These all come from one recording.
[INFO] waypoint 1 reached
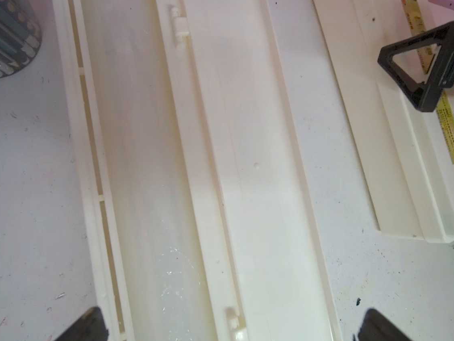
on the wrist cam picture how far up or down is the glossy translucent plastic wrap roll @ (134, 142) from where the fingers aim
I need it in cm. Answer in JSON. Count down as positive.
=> {"down_cm": -1.9}
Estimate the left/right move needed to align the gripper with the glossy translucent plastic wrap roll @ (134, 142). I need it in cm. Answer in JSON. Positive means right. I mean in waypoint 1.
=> {"right_cm": -6.6}
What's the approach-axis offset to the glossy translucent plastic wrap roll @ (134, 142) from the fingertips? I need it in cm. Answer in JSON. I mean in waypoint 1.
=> {"value_cm": 11.7}
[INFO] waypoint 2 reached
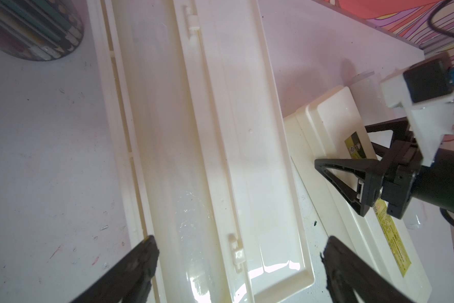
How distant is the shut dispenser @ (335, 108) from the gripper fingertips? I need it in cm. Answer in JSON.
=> {"value_cm": 22.5}
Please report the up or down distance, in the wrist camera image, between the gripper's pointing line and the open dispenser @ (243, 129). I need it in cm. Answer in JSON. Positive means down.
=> {"down_cm": -2.4}
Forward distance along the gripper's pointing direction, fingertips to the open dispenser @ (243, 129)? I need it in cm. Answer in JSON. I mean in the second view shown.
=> {"value_cm": 10.3}
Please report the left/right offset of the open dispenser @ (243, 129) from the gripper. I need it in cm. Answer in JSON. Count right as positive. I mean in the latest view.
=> {"right_cm": 0.6}
